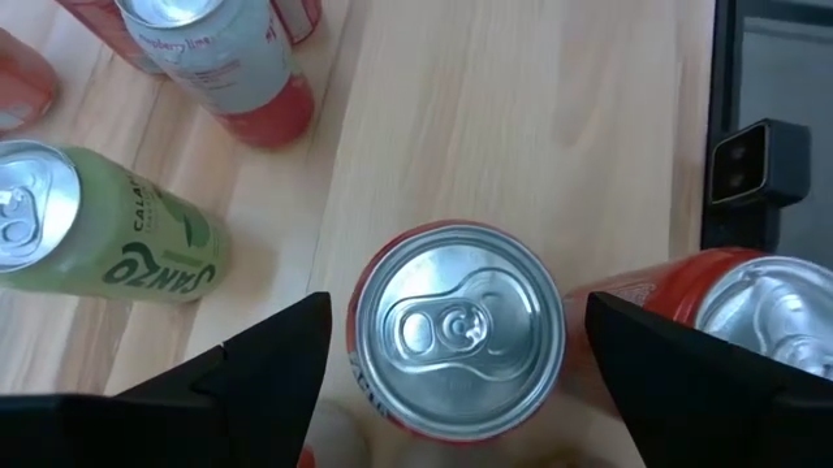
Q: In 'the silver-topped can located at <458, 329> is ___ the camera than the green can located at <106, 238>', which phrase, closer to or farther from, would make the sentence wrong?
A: farther from
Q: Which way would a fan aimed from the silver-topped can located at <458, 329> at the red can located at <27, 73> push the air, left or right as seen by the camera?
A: left
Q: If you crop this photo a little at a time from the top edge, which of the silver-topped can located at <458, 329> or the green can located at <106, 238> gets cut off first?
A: the green can
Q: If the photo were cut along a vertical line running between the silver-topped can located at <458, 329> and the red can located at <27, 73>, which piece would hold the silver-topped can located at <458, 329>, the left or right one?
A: right
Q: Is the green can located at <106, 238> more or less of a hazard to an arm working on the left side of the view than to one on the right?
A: more
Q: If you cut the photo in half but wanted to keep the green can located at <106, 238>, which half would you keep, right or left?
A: left
